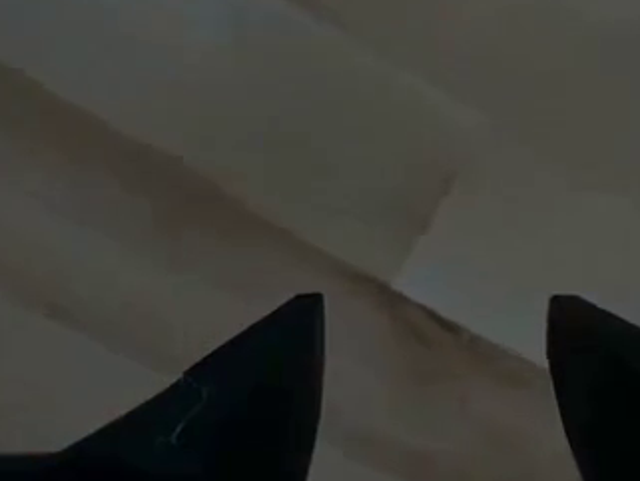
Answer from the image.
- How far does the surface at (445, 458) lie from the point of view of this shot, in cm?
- about 17.3 centimeters
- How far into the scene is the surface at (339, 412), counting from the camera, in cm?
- about 16.9 centimeters
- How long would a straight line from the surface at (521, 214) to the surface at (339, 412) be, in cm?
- about 6.8 centimeters
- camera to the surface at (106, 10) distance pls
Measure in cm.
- about 13.9 centimeters
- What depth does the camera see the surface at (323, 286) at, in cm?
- about 15.8 centimeters
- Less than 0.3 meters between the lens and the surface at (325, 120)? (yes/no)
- yes
